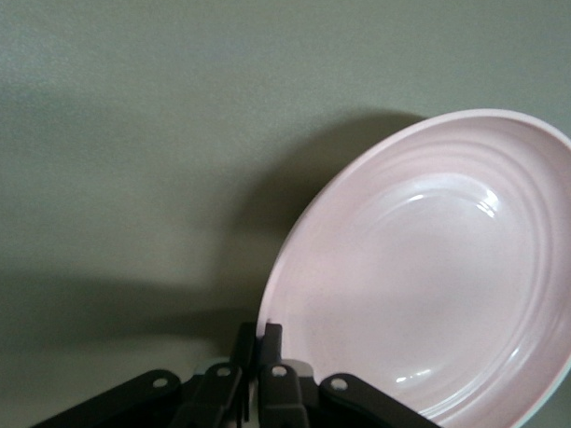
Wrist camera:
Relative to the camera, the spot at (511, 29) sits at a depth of 0.184 m.
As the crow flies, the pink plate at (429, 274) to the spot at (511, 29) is 0.135 m.
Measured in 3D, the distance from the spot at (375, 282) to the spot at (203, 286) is 0.098 m.
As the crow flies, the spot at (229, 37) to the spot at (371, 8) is 0.066 m.
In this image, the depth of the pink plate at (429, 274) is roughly 0.212 m.
